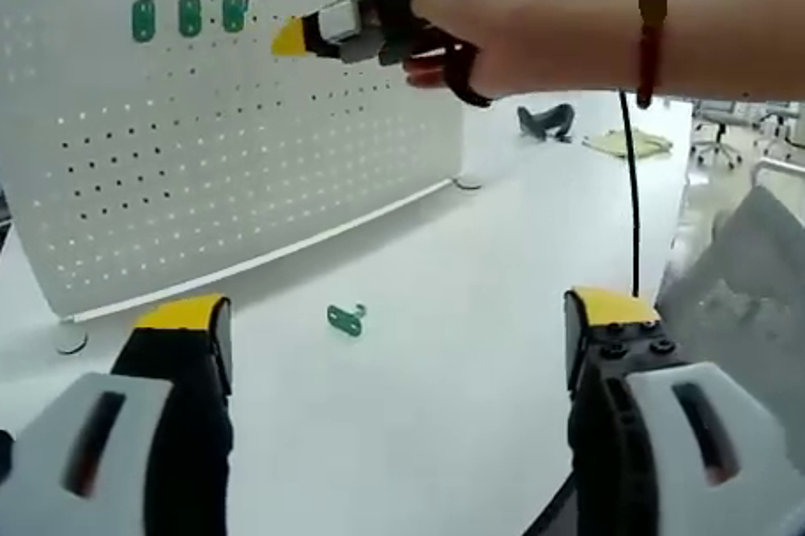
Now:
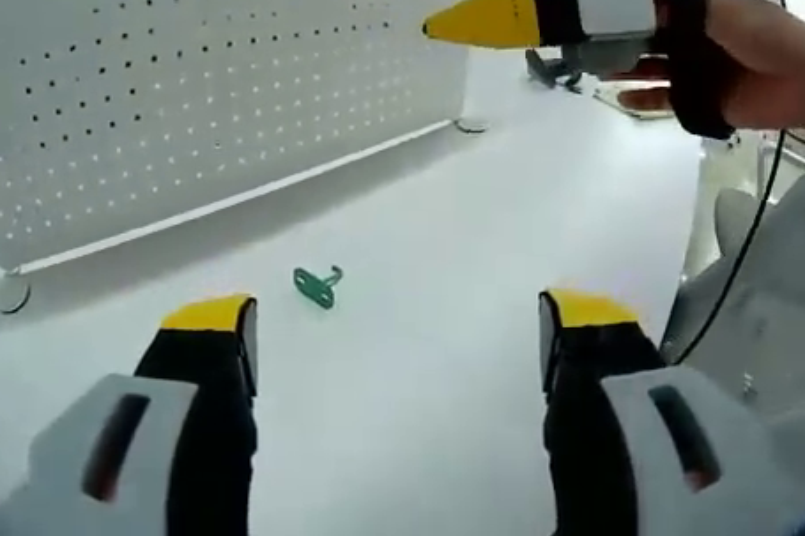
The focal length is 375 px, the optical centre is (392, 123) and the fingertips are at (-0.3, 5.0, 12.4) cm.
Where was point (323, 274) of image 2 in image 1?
[352, 310]
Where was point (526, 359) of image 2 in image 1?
[542, 379]
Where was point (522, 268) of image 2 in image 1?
[527, 299]
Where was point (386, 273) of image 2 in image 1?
[404, 309]
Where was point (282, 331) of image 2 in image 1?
[316, 361]
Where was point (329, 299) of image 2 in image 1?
[358, 330]
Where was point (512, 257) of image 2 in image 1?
[519, 290]
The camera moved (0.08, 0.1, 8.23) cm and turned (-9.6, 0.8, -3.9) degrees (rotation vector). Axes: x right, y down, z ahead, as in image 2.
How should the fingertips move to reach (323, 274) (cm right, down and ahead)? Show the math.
In image 1: (352, 310)
Lens distortion: too large to triangulate
Depth by eye ≈ 30.9 cm
Right of the camera ≈ -6.1 cm
Down from the camera ≈ 13.4 cm
Offset = (right, down, depth) − fingertips = (-6.1, 13.4, 30.9) − (-0.3, 5.0, 12.4) = (-5.8, 8.4, 18.5) cm
Would the fingertips close on that exact spot? no
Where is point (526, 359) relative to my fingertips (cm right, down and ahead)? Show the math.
In image 1: (542, 379)
Lens distortion: too large to triangulate
Depth by eye ≈ 22.6 cm
Right of the camera ≈ 10.0 cm
Down from the camera ≈ 17.7 cm
Offset = (right, down, depth) − fingertips = (10.0, 17.7, 22.6) − (-0.3, 5.0, 12.4) = (10.3, 12.7, 10.2) cm
Would the fingertips close on that exact spot? no
